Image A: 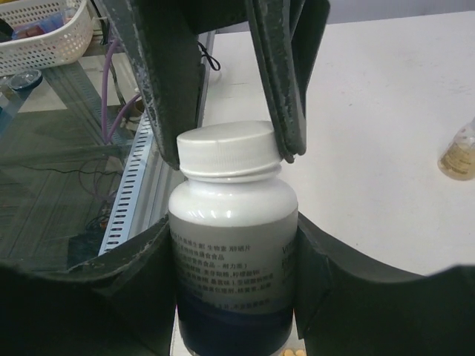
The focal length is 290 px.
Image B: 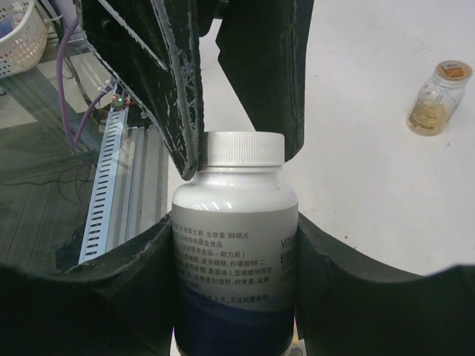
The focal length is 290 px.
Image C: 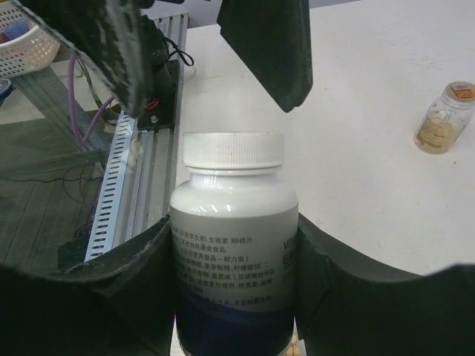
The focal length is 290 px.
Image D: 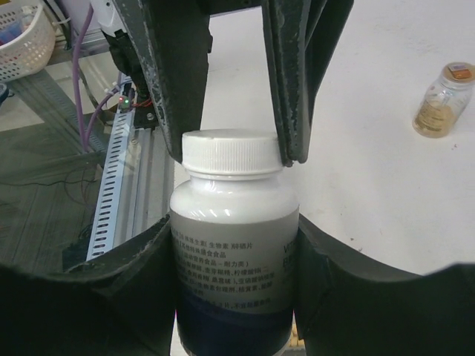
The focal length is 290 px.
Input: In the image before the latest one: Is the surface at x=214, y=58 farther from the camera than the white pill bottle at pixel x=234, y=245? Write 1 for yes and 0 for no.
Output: 1
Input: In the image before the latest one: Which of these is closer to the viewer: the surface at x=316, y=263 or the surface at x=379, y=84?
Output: The closer one is the surface at x=316, y=263.
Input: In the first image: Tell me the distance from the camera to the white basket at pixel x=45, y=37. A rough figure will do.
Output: It's about 64 cm away.
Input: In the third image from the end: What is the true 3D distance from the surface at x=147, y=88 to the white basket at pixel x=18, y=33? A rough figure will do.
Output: Best guess: 74 cm.
